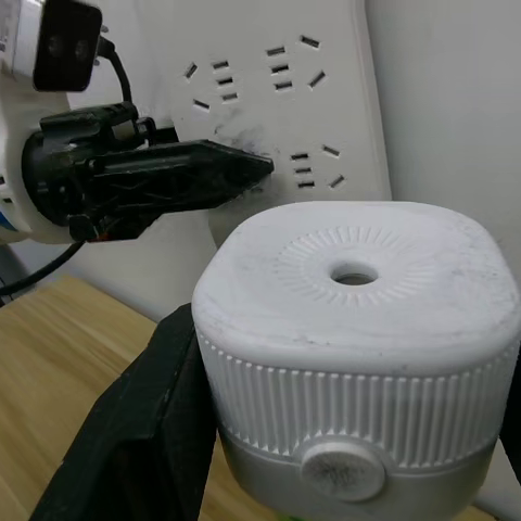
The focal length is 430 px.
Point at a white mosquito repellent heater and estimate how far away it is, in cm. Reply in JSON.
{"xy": [359, 325], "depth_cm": 6.3}
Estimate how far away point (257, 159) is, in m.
0.186
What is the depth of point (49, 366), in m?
0.441
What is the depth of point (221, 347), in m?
0.064
